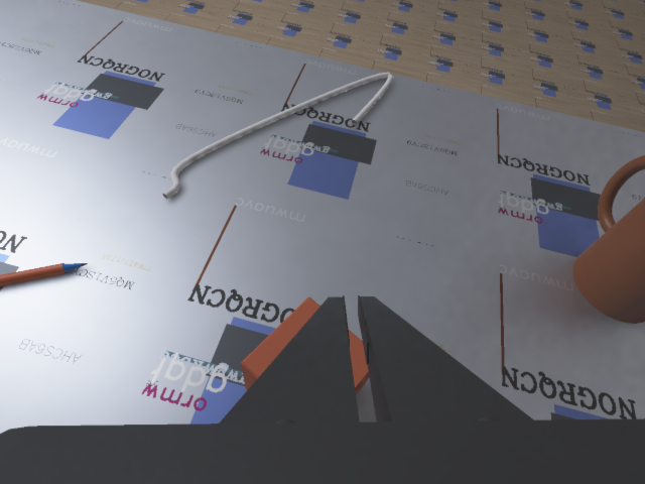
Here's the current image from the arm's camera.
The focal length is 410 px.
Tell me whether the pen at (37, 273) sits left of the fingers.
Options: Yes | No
Yes
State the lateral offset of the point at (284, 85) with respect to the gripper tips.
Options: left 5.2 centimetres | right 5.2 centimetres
left 5.2 centimetres
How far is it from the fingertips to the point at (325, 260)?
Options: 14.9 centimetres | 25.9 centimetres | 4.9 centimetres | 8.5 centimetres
14.9 centimetres
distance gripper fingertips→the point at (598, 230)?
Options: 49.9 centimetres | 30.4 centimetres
30.4 centimetres
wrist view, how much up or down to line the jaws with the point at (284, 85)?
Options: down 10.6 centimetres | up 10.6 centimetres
up 10.6 centimetres
